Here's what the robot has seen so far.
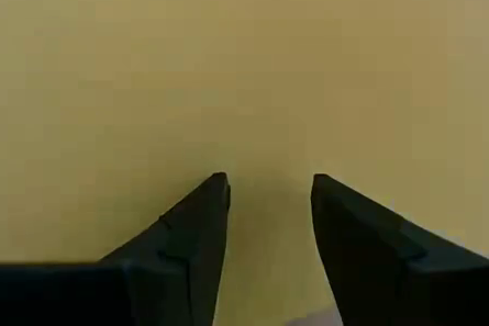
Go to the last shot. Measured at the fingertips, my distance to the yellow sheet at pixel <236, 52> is 0.046 m.
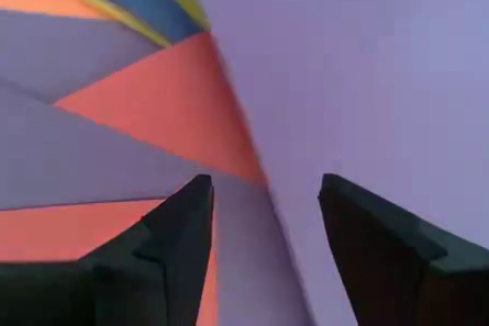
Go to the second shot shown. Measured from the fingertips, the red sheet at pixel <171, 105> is 0.066 m away.
